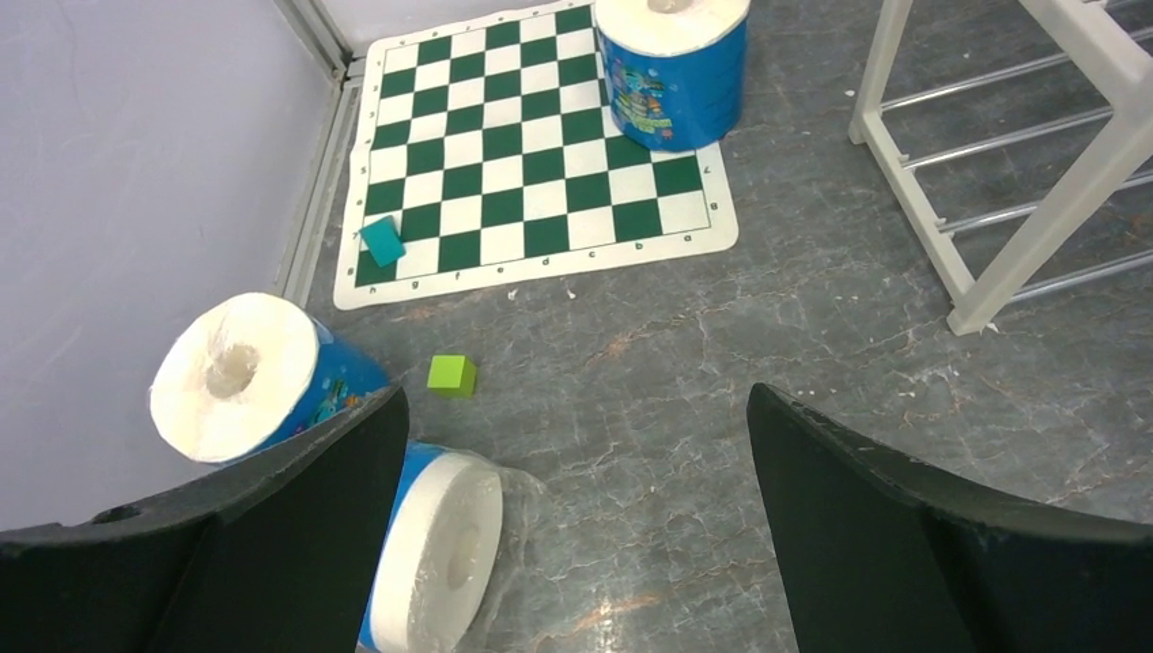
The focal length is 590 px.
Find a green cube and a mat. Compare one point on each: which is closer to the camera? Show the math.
Green cube: pixel (452, 374), depth: about 41.4 cm
Mat: pixel (530, 163), depth: about 51.5 cm
Depths: 41.4 < 51.5
Closer: green cube
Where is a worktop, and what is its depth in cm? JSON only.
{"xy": [707, 408], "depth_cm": 39.3}
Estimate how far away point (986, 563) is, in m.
0.063
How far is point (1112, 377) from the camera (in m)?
0.354
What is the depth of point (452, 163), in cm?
53.3
